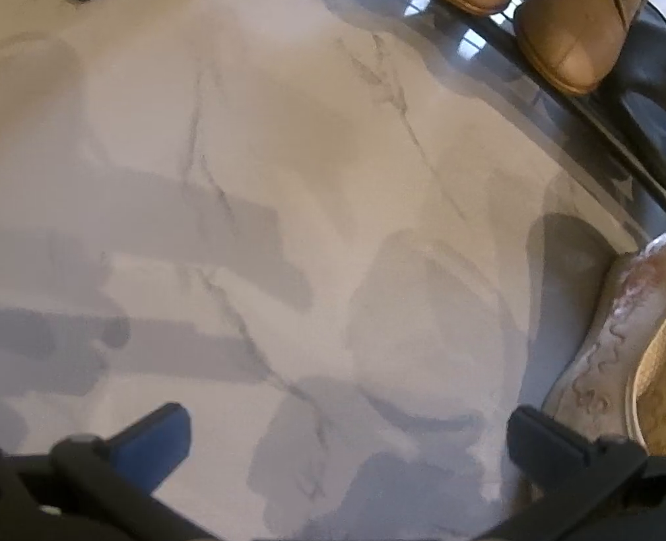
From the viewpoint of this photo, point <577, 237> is 31.5 cm away.
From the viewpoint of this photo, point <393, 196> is 27.2 cm away.
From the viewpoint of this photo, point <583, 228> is 32.1 cm away.
